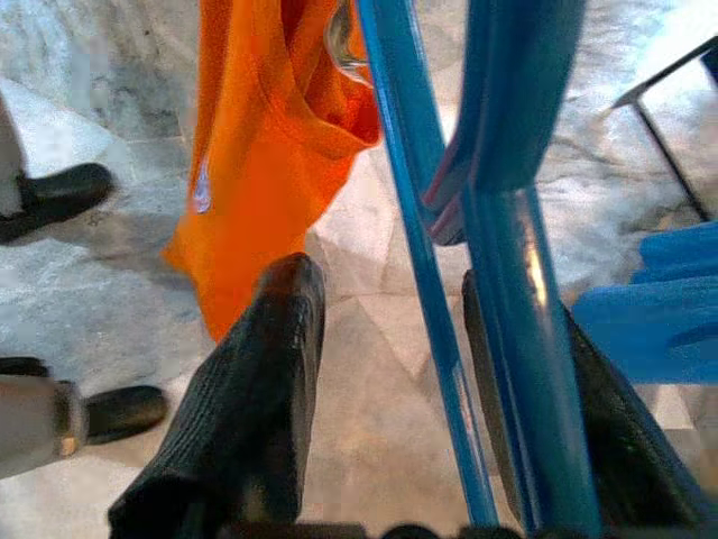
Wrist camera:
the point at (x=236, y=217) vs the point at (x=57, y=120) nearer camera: point at (x=236, y=217)
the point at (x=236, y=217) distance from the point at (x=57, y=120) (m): 0.593
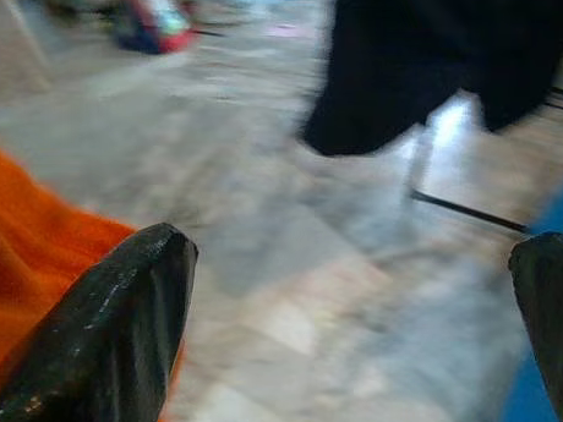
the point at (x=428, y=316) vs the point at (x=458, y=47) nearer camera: point at (x=458, y=47)
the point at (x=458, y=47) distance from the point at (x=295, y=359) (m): 0.593
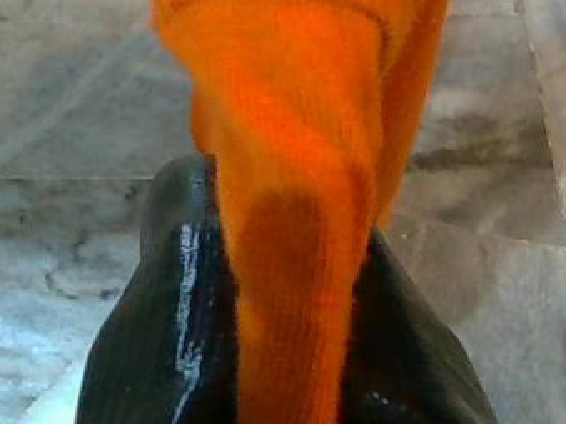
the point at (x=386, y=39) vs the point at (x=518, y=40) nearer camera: point at (x=386, y=39)
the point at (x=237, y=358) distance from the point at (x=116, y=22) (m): 0.678
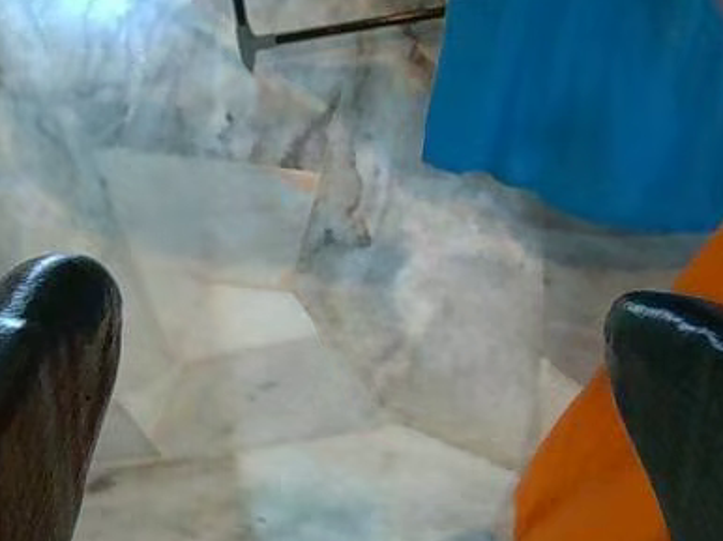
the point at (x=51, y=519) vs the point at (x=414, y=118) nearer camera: point at (x=51, y=519)
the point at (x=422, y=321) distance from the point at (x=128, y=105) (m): 0.567
